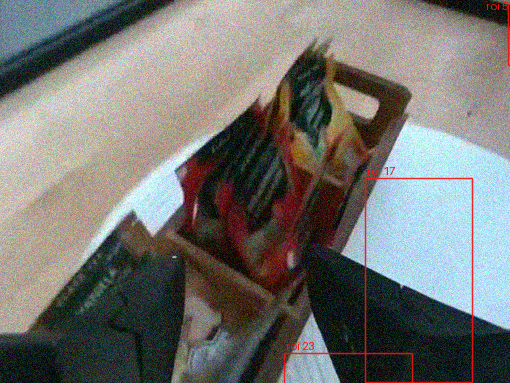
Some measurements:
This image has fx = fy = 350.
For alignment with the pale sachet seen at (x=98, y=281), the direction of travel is left.
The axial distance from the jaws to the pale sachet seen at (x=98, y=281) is 0.01 m.
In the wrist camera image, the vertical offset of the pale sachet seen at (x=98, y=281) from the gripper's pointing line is 0.02 m down.
